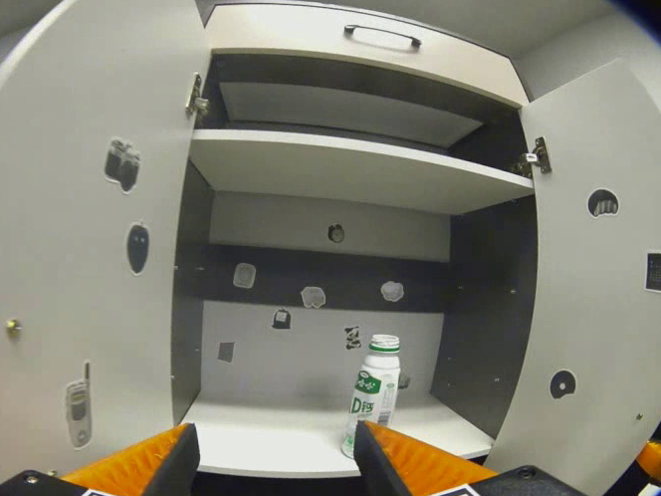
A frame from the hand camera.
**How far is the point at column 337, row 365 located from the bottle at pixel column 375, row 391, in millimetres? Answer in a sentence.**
The actual distance between the point at column 337, row 365 and the bottle at pixel column 375, row 391 is close to 249 millimetres.

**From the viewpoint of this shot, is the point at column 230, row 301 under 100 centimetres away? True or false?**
True.

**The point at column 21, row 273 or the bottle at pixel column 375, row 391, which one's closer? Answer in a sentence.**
When the bottle at pixel column 375, row 391 and the point at column 21, row 273 are compared by distance to the camera, the closer is the point at column 21, row 273.

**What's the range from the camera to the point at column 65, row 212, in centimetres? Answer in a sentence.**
From the lens, the point at column 65, row 212 is about 12.2 centimetres away.

